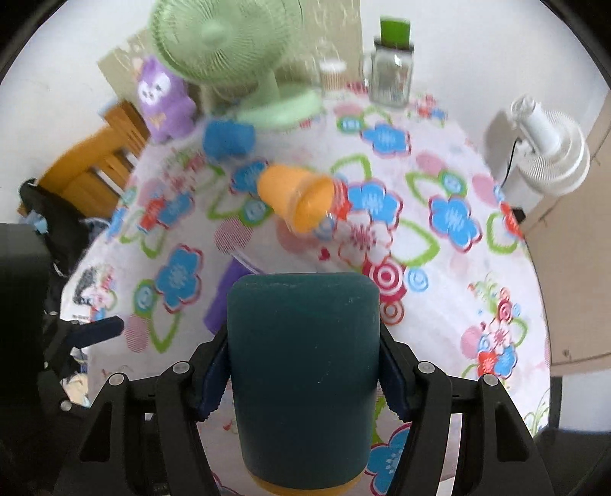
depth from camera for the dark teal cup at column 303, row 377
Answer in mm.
82 mm.

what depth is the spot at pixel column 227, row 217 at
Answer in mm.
310 mm.

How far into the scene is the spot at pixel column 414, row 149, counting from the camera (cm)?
31.5 cm.

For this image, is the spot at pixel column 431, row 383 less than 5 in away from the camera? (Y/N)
Y.

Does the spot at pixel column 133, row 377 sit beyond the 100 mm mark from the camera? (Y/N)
Y.

